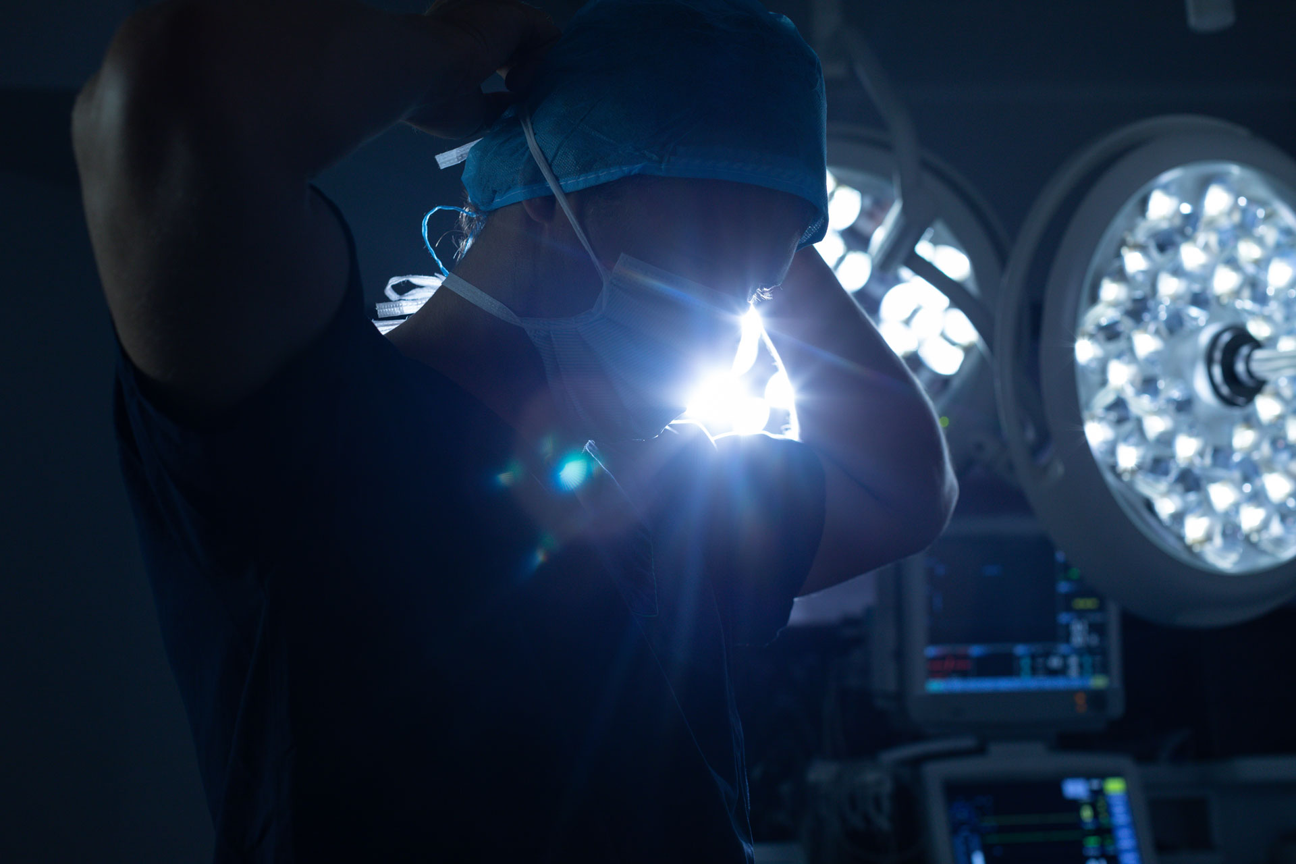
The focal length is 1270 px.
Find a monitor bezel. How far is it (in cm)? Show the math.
Pixel: (993, 703)
Endpoints: (897, 592), (1099, 727)
Size in pixels = sqrt((1099 - 897)**2 + (727 - 592)**2) = 243 px
Physical size ~ 30.6 cm
Depth = focal length * physical size / size in pixels = 1270 * 30.6 / 243 = 159.9 cm
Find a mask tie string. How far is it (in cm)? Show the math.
Pixel: (559, 191)
Endpoints: (518, 113), (605, 281)
Size in pixels = sqrt((605 - 518)**2 + (281 - 113)**2) = 189 px
Physical size ~ 12.7 cm
Depth = focal length * physical size / size in pixels = 1270 * 12.7 / 189 = 85.3 cm
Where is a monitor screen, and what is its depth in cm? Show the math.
Pixel: (1010, 618)
Endpoints: (925, 588), (1108, 653)
Size in pixels = sqrt((1108 - 925)**2 + (653 - 588)**2) = 194 px
Physical size ~ 25.0 cm
Depth = focal length * physical size / size in pixels = 1270 * 25.0 / 194 = 163.7 cm
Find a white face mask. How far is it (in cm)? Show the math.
Pixel: (624, 339)
Endpoints: (450, 275), (688, 386)
Size in pixels = sqrt((688 - 450)**2 + (386 - 275)**2) = 263 px
Physical size ~ 18.2 cm
Depth = focal length * physical size / size in pixels = 1270 * 18.2 / 263 = 87.9 cm
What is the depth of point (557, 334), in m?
0.86
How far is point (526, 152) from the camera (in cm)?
86.6
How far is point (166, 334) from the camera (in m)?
0.62
